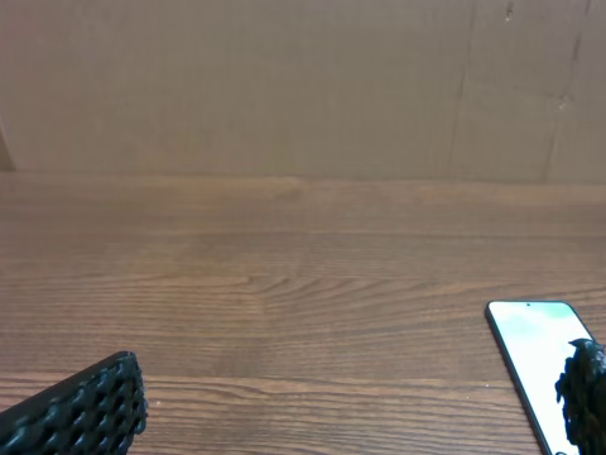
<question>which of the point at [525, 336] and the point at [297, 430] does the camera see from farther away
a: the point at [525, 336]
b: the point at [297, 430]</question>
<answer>a</answer>
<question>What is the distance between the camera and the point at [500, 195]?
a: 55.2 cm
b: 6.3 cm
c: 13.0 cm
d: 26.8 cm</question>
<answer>a</answer>
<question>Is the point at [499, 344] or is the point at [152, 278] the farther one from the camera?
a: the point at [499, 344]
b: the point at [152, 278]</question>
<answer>b</answer>
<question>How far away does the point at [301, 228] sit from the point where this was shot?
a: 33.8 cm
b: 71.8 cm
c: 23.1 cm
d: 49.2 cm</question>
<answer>d</answer>
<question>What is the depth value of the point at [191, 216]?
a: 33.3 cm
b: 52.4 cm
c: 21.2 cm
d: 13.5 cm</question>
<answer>b</answer>
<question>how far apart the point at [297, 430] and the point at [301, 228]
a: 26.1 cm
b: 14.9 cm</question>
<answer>a</answer>
